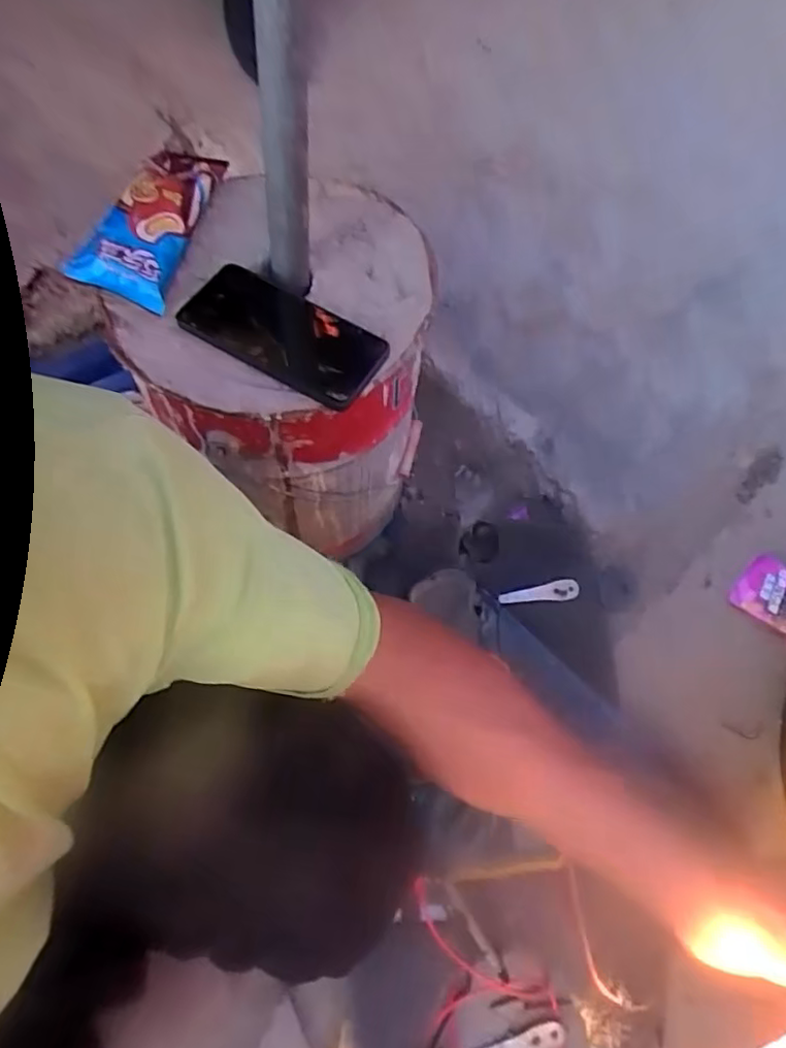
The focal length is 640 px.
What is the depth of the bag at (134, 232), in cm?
56.0
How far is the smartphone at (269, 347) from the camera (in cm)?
52.2
